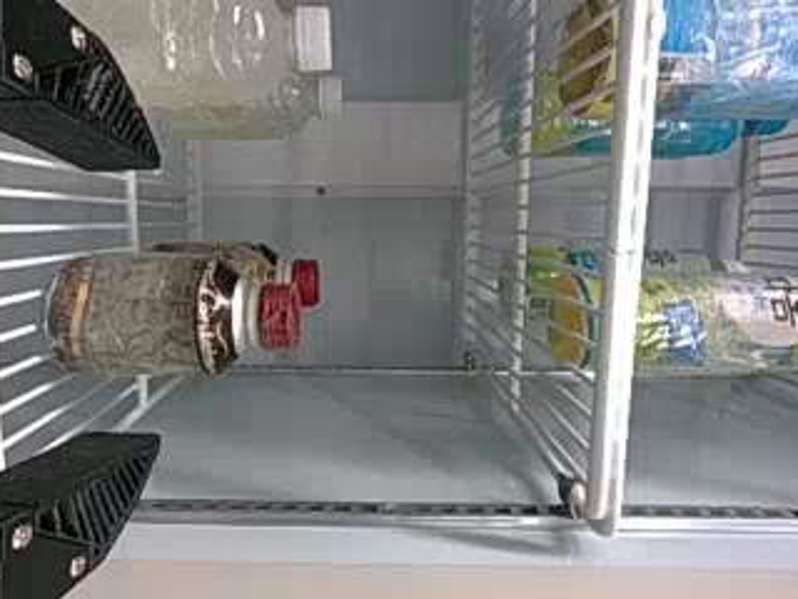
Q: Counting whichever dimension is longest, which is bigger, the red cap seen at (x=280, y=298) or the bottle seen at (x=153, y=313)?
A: The larger object between the red cap seen at (x=280, y=298) and the bottle seen at (x=153, y=313) turns out to be the bottle.
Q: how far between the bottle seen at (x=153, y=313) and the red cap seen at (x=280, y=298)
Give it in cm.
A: The 3D distance between the bottle seen at (x=153, y=313) and the red cap seen at (x=280, y=298) comes to 6.6 cm.
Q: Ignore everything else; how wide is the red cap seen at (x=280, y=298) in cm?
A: Measured across, the red cap seen at (x=280, y=298) comes to 2.2 cm.
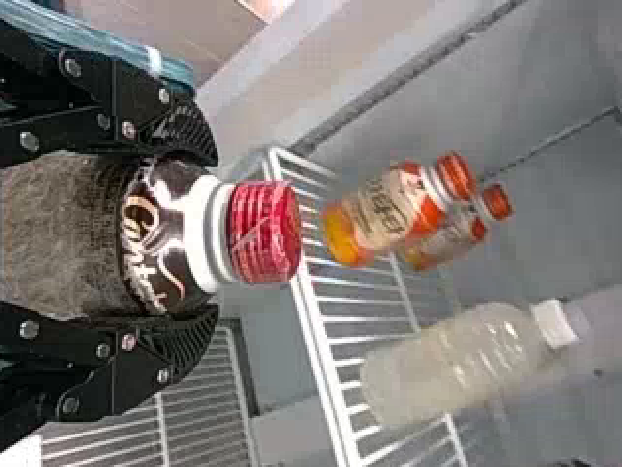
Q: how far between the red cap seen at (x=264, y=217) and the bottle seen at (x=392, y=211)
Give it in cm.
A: The 3D distance between the red cap seen at (x=264, y=217) and the bottle seen at (x=392, y=211) comes to 19.2 cm.
